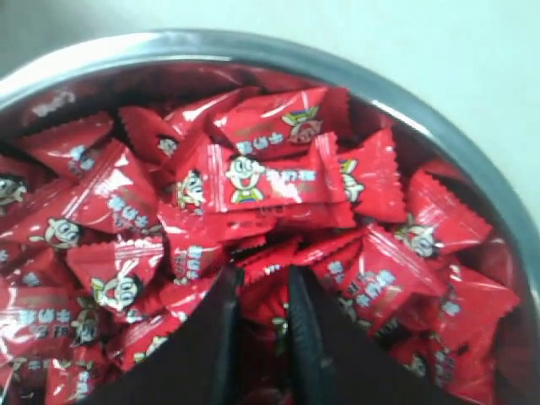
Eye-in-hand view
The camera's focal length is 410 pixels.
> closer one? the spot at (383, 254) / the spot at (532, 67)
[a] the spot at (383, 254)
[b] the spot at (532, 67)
[a] the spot at (383, 254)
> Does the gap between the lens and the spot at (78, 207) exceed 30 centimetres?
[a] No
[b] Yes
[a] No
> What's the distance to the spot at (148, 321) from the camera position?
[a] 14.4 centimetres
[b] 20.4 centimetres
[a] 14.4 centimetres
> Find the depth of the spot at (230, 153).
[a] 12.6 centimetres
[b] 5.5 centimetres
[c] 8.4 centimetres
[a] 12.6 centimetres
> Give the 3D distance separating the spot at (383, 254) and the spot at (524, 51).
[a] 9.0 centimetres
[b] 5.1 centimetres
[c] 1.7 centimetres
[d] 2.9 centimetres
[a] 9.0 centimetres
